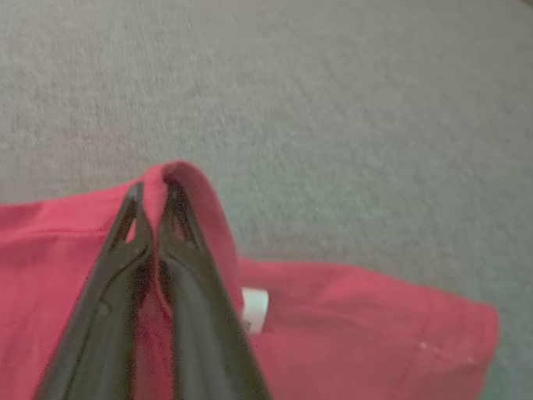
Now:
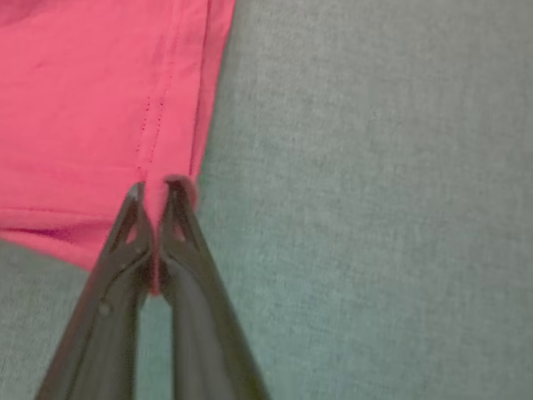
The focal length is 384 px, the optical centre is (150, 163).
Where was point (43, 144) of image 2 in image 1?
out of view
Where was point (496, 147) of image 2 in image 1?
[518, 327]
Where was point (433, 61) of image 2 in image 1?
[385, 218]
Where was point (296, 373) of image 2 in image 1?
out of view
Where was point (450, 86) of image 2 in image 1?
[423, 251]
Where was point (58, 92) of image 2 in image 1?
out of view
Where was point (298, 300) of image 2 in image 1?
out of view
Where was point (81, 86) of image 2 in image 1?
out of view
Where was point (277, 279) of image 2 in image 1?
out of view
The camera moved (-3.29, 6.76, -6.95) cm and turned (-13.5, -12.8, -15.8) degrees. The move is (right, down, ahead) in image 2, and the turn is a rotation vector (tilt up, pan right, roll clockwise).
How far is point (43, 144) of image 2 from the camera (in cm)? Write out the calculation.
In image 1: out of view, so can't triangulate
Estimated depth ≈ 16.9 cm
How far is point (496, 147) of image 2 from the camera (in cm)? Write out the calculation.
In image 1: (518, 327)
Lens distortion: too large to triangulate
Estimated depth ≈ 17.3 cm
